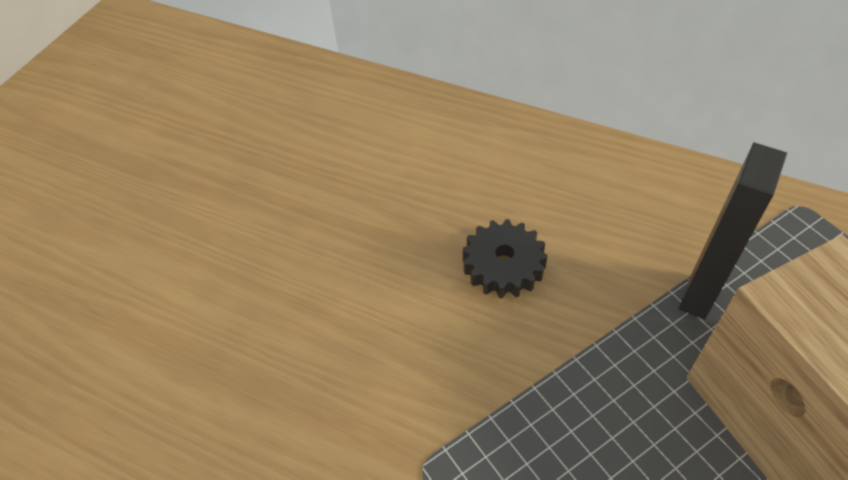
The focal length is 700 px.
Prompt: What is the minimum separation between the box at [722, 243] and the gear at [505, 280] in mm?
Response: 72

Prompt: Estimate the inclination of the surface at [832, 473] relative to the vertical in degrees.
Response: 0

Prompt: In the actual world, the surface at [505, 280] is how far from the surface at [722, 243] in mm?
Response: 109

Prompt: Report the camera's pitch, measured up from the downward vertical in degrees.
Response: 37

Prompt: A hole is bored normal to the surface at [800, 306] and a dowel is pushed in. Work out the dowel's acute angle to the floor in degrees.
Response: 90

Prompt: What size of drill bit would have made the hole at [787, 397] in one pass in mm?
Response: 17

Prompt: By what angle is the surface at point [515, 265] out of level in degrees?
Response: 0

